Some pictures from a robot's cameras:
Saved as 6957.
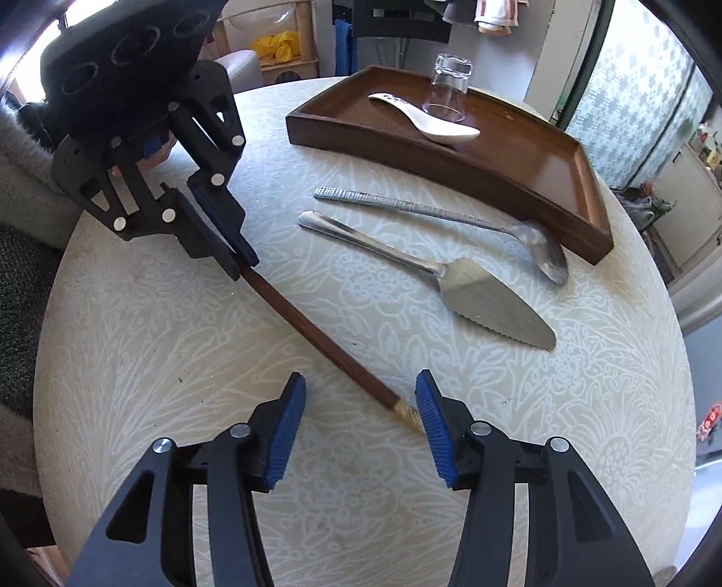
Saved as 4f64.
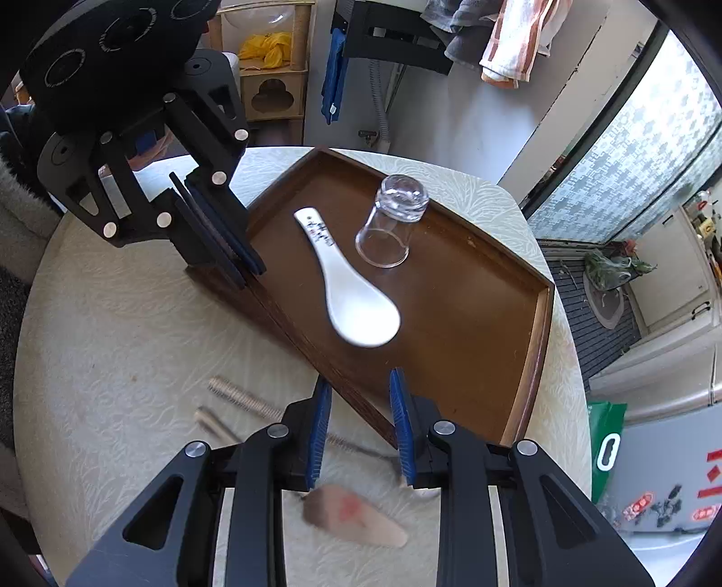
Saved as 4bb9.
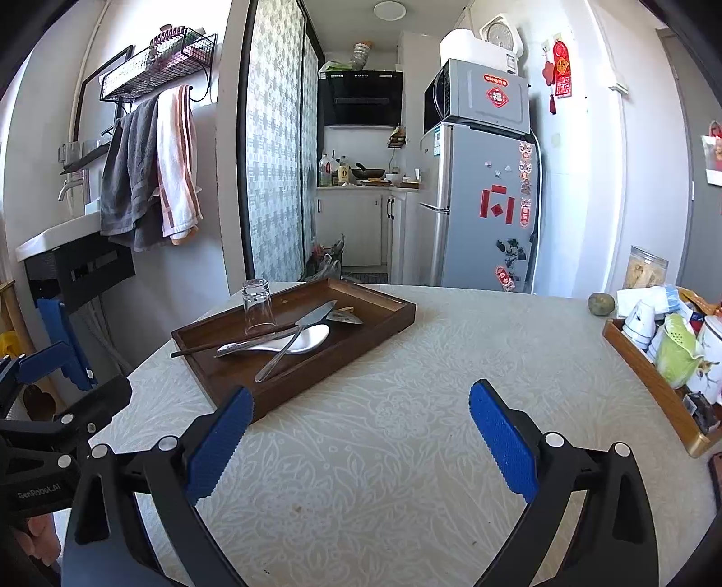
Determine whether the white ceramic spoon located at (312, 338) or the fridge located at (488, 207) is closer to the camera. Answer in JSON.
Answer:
{"result": "white ceramic spoon"}
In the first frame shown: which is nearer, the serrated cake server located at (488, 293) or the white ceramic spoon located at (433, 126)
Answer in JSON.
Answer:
{"result": "serrated cake server"}
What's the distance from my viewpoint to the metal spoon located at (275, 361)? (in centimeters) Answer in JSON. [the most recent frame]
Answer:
{"result_cm": 25.7}
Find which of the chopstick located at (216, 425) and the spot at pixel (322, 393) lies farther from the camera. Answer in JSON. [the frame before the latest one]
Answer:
{"result": "chopstick located at (216, 425)"}
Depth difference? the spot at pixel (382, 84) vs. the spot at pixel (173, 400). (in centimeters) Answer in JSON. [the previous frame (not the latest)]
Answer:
{"result_cm": 69.5}
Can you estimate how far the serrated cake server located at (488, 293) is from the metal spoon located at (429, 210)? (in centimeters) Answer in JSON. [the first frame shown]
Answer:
{"result_cm": 6.3}
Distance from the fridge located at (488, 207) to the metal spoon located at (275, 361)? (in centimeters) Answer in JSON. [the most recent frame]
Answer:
{"result_cm": 86.8}
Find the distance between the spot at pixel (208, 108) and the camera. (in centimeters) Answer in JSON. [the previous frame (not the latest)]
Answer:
{"result_cm": 9.7}
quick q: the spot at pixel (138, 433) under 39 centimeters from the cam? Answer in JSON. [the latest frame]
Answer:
{"result": true}
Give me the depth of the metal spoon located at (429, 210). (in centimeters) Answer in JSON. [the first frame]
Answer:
{"result_cm": 16.2}
